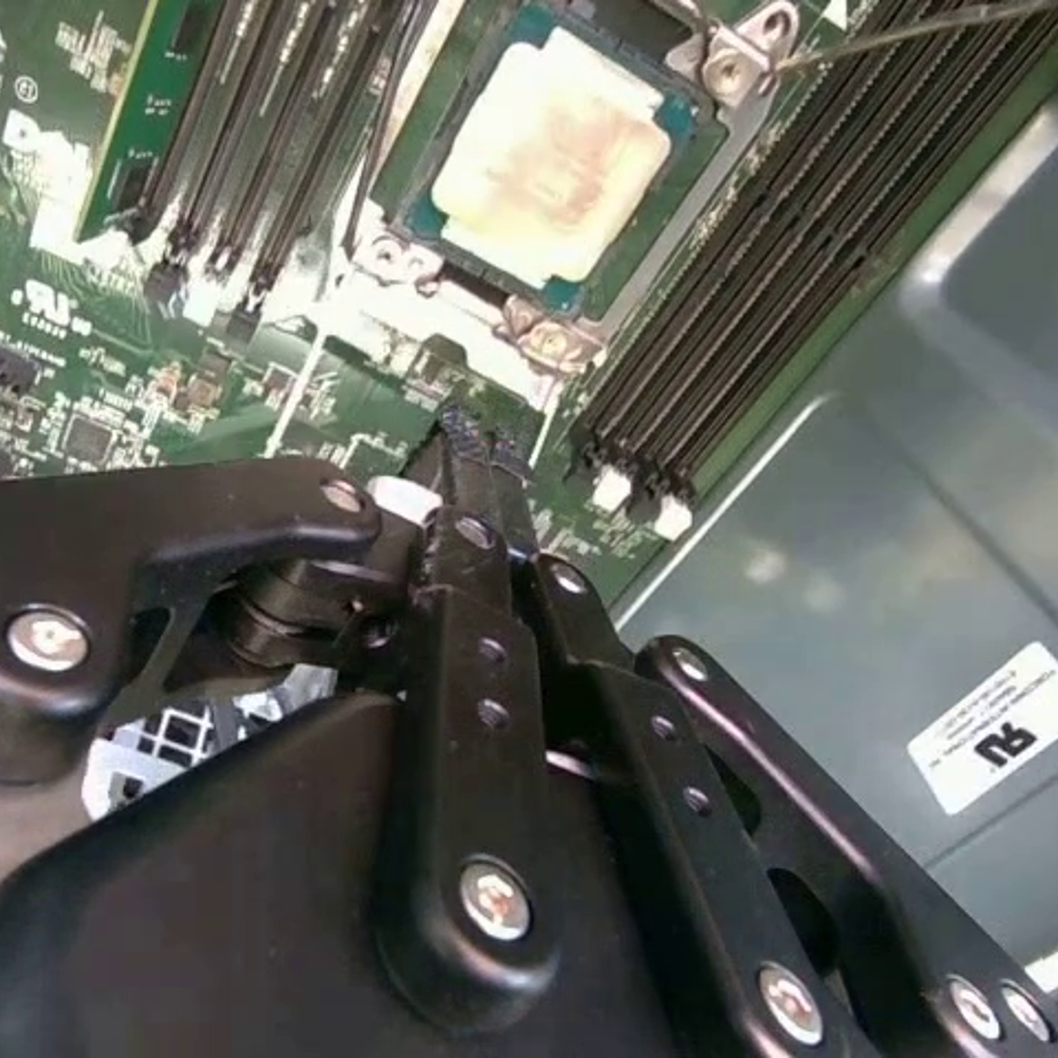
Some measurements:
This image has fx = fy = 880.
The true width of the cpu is 4.3cm.
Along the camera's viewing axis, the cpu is 19.3cm out.
